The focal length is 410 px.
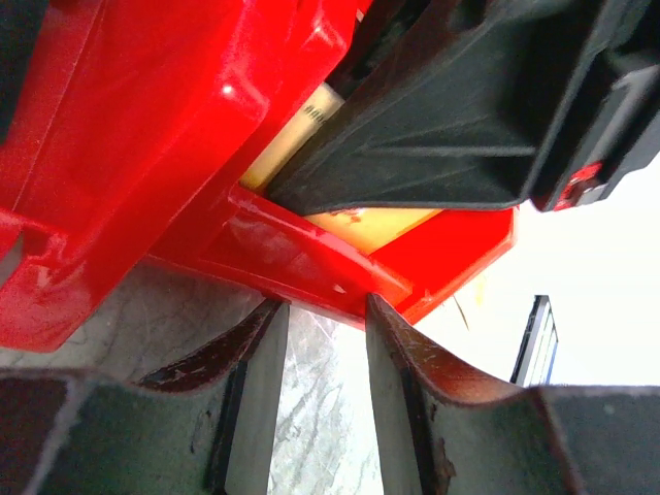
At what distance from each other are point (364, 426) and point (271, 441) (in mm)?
100

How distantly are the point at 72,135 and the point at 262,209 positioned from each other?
44 millimetres

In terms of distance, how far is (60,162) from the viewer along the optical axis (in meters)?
0.082

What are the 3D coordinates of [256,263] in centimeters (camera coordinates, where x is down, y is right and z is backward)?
(0.4, -2.1, -11.5)

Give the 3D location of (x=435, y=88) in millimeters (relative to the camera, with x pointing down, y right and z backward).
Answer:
(-38, 25, -94)

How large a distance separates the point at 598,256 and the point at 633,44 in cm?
46.1

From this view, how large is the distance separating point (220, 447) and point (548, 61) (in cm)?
10.2

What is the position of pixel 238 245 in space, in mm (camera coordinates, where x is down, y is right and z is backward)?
(-1, -24, -107)

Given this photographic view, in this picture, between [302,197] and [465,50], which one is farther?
[302,197]

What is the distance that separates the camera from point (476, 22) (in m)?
0.079

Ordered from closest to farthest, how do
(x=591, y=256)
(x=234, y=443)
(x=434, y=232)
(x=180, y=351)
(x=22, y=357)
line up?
(x=234, y=443), (x=22, y=357), (x=180, y=351), (x=434, y=232), (x=591, y=256)

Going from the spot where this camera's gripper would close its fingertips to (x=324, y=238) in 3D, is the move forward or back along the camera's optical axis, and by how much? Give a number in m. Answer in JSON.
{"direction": "back", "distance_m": 0.028}

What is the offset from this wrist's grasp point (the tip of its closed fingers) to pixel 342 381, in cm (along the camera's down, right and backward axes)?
(4.3, 0.5, -4.2)

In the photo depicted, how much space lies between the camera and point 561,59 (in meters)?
0.086

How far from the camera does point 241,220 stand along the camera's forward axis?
10.1cm

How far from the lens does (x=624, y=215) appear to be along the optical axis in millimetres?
429

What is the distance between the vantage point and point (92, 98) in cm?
8.4

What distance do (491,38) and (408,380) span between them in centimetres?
7.2

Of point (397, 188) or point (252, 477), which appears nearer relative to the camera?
point (252, 477)

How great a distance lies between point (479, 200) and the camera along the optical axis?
0.396 feet

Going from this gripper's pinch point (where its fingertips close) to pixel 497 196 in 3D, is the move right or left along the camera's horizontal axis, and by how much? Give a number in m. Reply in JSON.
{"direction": "right", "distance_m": 0.049}

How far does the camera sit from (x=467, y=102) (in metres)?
0.099

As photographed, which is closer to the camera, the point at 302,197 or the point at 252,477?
the point at 252,477

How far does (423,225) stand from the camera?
17.1 cm

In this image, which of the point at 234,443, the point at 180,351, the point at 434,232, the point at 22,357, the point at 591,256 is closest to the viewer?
the point at 234,443

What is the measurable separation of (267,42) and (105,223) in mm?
39

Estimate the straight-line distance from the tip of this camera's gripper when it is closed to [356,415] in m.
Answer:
0.080
